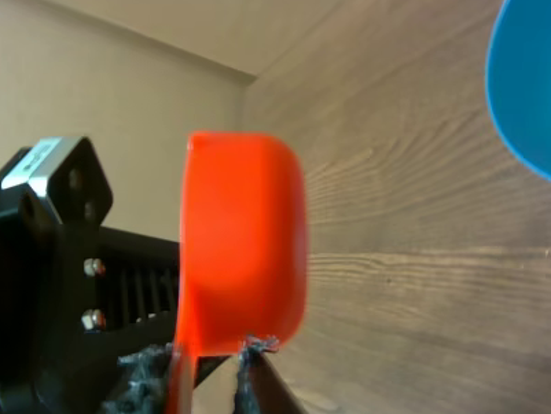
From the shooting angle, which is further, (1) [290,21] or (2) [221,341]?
(1) [290,21]

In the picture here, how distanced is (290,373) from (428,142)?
326 mm

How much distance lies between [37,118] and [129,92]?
0.176m

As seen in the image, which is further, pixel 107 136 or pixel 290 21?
pixel 107 136

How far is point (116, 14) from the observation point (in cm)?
73.6

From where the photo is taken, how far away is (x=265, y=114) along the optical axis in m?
0.834

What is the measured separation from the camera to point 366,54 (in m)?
0.578

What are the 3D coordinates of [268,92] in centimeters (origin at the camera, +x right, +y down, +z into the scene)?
(-1.5, -21.4, 84.3)

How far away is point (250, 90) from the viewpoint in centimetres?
93.5

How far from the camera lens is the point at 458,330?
0.375 metres

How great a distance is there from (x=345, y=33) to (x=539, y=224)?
0.400m

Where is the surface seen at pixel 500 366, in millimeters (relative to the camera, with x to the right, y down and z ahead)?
(157, 113, 339)

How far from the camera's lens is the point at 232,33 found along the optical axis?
76.1cm

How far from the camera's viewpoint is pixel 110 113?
80.7 centimetres

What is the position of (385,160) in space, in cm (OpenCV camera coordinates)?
(11.6, -5.0, 50.0)

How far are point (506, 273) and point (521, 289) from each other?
0.017 metres

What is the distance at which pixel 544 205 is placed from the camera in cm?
33.6

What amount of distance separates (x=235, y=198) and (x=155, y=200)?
0.774 meters

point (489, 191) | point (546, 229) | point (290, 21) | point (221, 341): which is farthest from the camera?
point (290, 21)

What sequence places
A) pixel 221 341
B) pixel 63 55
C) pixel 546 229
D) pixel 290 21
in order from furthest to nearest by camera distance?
pixel 63 55
pixel 290 21
pixel 546 229
pixel 221 341

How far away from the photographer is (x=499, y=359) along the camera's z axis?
0.341 metres

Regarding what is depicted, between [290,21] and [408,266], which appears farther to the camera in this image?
[290,21]
